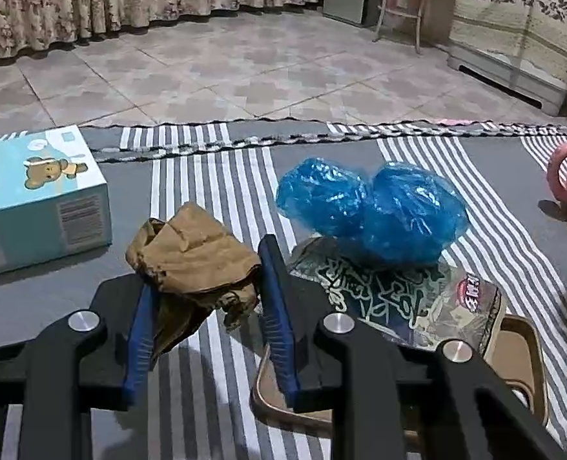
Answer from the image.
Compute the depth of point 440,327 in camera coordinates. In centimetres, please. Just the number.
18
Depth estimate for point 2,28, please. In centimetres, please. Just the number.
141
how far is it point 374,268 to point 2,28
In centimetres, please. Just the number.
209
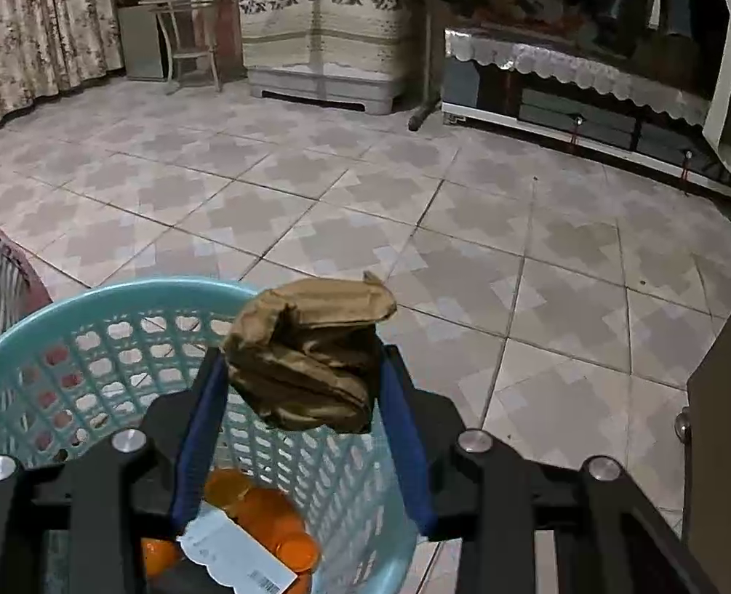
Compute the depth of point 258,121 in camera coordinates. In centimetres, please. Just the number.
174
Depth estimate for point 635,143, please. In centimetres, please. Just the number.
152
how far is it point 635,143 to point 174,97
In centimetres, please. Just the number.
222
